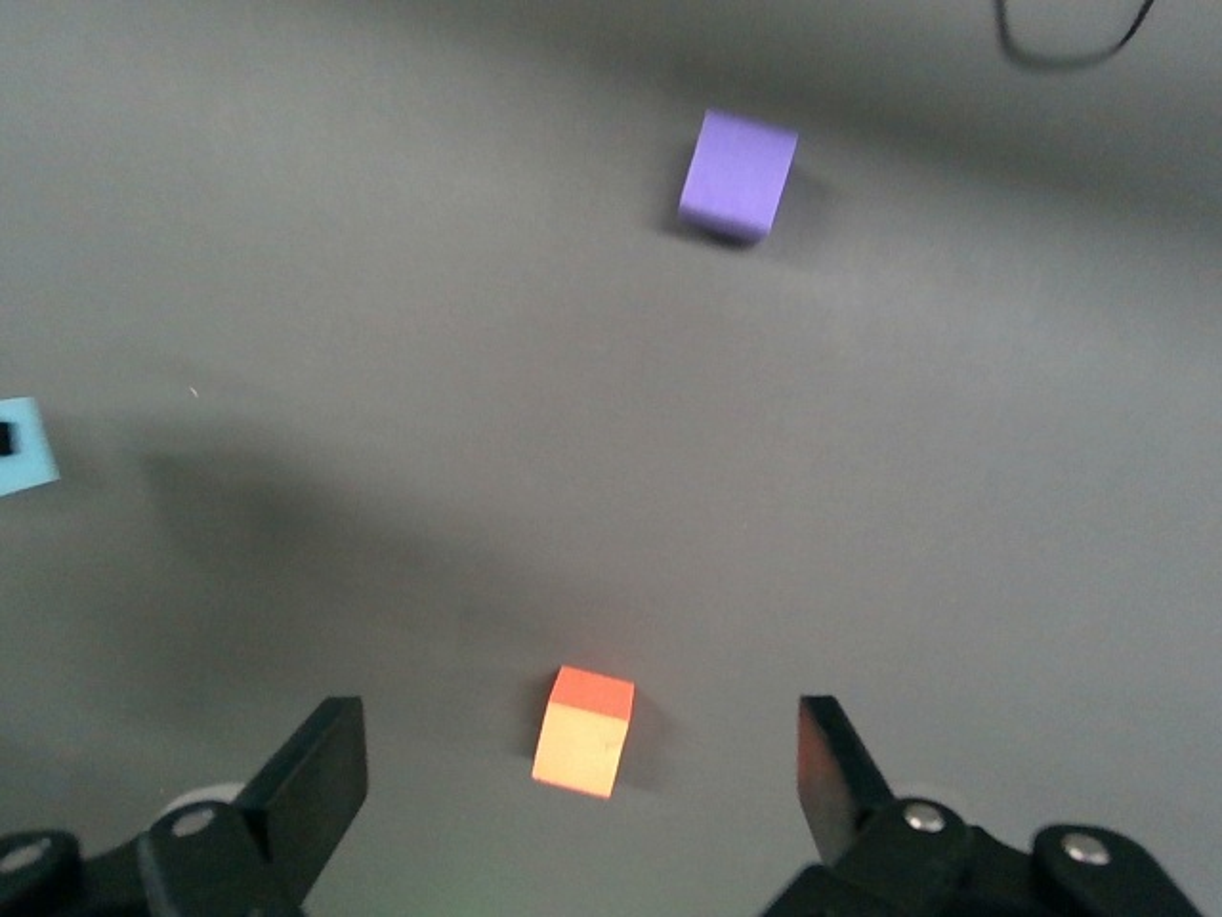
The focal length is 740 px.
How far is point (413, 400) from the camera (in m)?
0.569
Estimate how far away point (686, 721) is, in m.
0.587
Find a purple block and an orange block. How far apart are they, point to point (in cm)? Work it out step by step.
Purple block: pixel (739, 172), depth ≈ 46.8 cm
Orange block: pixel (587, 730), depth ≈ 53.2 cm
Difference in the image plane ≈ 39.0 cm
Depth difference = 53.2 - 46.8 = 6.4 cm
Straight-line distance = sqrt(difference in the image plane^2 + depth difference^2) = sqrt(39.0^2 + 6.4^2) = 39.5 cm
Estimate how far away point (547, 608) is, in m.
0.584
